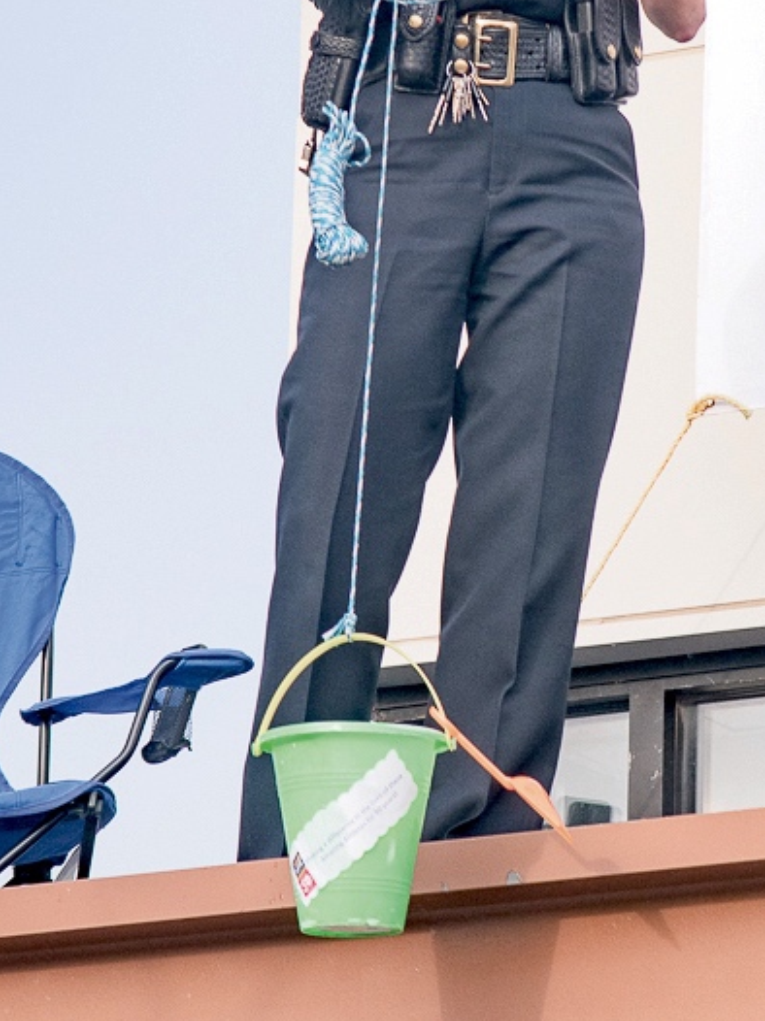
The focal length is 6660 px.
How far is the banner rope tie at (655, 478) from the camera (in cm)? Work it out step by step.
Edges: (749, 407), (582, 590)
Actual size: about 40.1 cm
Size in the image = sqrt((749 - 582)^2 + (590 - 407)^2) = 248 px
Distance from the camera = focal length * actual size / size in the image = 6660 * 40.1 / 248 = 1076.9 cm
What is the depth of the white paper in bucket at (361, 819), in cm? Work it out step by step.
Edges: (292, 878), (410, 771)
Actual size: about 16.7 cm
Size in the image = sqrt((410 - 292)^2 + (878 - 771)^2) = 159 px
Distance from the camera = focal length * actual size / size in the image = 6660 * 16.7 / 159 = 699.5 cm
